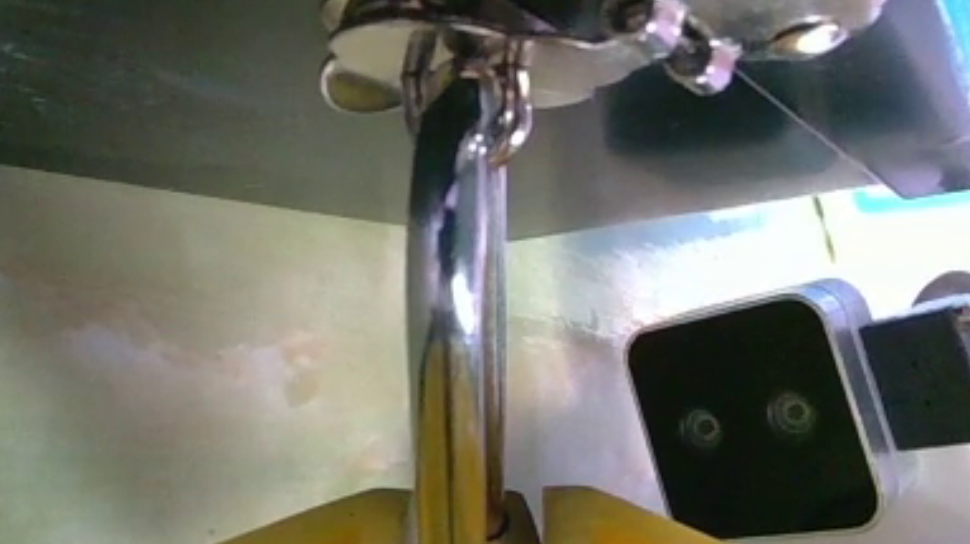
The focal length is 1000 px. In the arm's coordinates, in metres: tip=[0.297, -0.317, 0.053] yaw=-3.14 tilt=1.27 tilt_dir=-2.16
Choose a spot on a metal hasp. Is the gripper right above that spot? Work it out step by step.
Metal hasp: at (414, 36)
Where the gripper would land: (179, 493)
Offset right in the picture ≈ -0.040 m, after correcting for the viewing angle (in raw pixels, the point is right of the landing spot)
Offset up in the picture ≈ 0.023 m
Picture right, in the arm's axes = (cos(yaw), sin(yaw)) = (cos(-3.14), sin(-3.14)) = (-1.000, -0.002)
Picture up, in the arm's axes = (-sin(yaw), cos(yaw)) = (0.002, -1.000)
Move = offset right × picture right + offset up × picture up = -0.040 × (-1.000, -0.002) + 0.023 × (0.002, -1.000) = (0.040, -0.023) m
Target = tip + move = (0.297, -0.317) + (0.040, -0.023) = (0.337, -0.340) m
Length of the move = √(0.040² + (-0.023)²) = 0.046 m
Lined up (within 0.02 m)? 0.046 ≥ 0.02, so no
